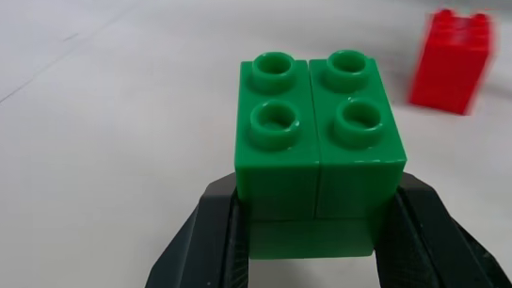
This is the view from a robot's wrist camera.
Question: Tell me how wide the green cube @ x=277, y=156 is.
Answer: 1.7 centimetres

